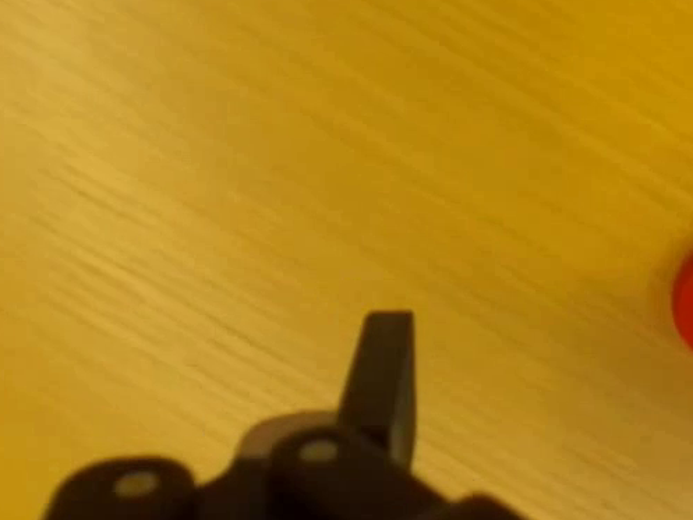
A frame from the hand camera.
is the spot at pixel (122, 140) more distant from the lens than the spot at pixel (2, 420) No.
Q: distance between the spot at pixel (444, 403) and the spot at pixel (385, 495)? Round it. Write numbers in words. Seven inches.
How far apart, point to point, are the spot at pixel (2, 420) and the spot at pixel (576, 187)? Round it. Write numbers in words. Eight inches.
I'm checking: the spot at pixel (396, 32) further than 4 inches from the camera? Yes.
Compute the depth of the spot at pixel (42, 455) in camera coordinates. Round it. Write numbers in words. Thirteen inches.
